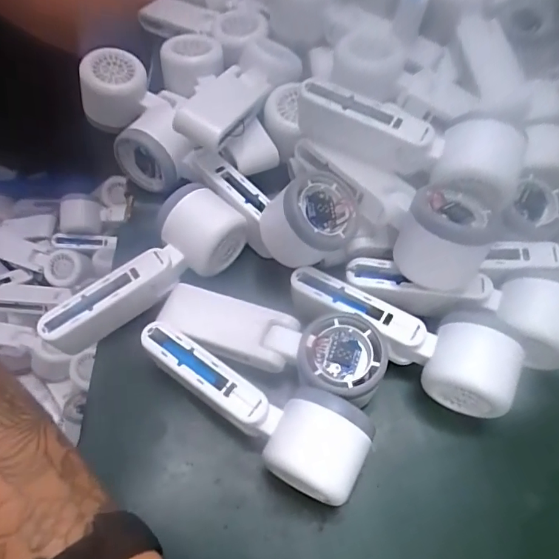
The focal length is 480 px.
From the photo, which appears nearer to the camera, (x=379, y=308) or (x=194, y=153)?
(x=379, y=308)

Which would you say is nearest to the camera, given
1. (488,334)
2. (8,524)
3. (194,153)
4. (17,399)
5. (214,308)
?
(8,524)

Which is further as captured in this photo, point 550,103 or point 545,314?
point 550,103

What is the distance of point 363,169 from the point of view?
0.360 m

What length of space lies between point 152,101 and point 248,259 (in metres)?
0.169

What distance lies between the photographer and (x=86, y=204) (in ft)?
2.356

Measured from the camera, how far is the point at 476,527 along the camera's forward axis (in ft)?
1.027

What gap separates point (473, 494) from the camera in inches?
12.74

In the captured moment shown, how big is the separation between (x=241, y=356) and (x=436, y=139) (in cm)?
20.3

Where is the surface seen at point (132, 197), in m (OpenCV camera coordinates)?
(-0.131, -0.073, 0.430)

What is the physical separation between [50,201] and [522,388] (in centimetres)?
73.2

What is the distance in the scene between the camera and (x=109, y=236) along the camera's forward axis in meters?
0.703

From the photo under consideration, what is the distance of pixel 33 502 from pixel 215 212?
220 mm

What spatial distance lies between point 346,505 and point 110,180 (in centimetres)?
58.0

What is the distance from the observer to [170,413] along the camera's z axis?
33.8 centimetres

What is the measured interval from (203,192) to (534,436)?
0.297 metres

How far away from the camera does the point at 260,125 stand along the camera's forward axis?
39.4cm

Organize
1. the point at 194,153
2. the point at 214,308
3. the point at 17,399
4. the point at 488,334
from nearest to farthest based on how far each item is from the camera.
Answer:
1. the point at 17,399
2. the point at 488,334
3. the point at 214,308
4. the point at 194,153

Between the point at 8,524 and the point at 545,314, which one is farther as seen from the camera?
the point at 545,314

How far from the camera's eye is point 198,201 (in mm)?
365

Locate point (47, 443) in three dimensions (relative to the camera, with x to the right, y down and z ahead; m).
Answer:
(-0.132, 0.093, 0.273)

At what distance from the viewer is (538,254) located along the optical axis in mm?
356

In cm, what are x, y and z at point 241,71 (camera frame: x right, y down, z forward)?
(-3.2, -17.5, 40.9)
